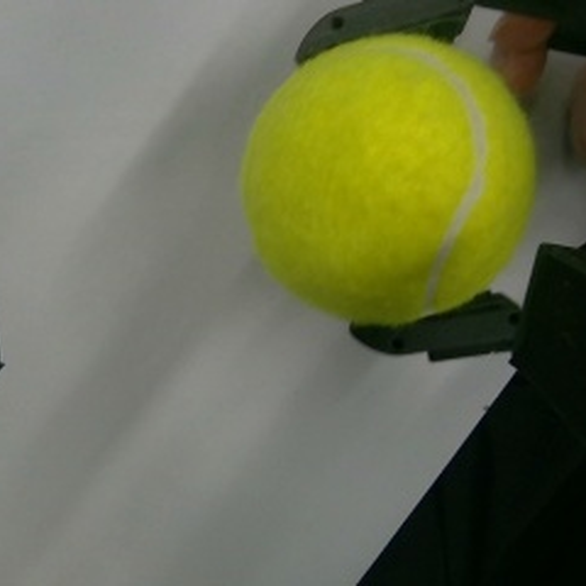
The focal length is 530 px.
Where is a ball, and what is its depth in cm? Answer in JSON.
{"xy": [387, 177], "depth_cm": 10.0}
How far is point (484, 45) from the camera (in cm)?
19.5
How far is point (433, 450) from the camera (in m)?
0.216
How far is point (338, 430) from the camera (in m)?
0.209
